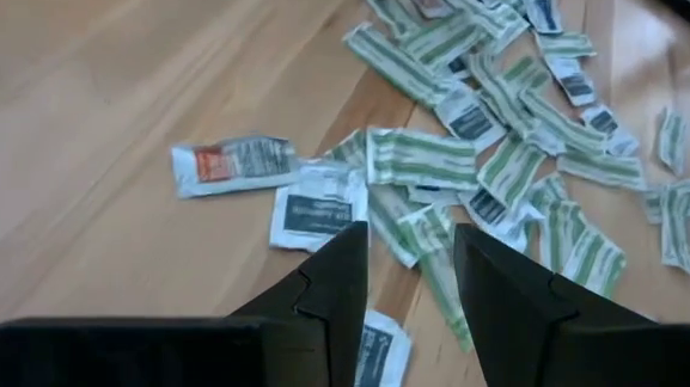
Question: If the image were rotated by 180 degrees, would the white packet near column 248, row 163 lie to the right or left of the small packet near column 598, row 117?
Answer: Right.

Question: If a pointer landed on the white packet near column 248, row 163 when it was meant for the small packet near column 598, row 117, which direction would correct it, left or right?
Answer: Right.

Question: If the camera moved only as far as the white packet near column 248, row 163 is away, would it still fall short of the small packet near column 598, row 117?
Answer: Yes.

